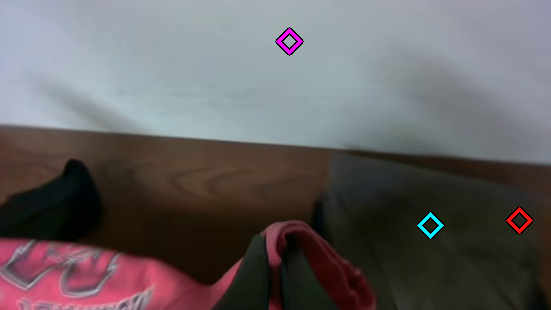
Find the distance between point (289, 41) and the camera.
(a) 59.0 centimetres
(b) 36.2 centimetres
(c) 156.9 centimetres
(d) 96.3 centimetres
(b) 36.2 centimetres
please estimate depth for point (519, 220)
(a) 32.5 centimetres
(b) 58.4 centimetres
(a) 32.5 centimetres
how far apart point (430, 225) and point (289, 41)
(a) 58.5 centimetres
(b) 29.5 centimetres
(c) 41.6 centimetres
(b) 29.5 centimetres
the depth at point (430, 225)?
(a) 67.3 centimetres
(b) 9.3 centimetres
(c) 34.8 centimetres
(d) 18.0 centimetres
(c) 34.8 centimetres
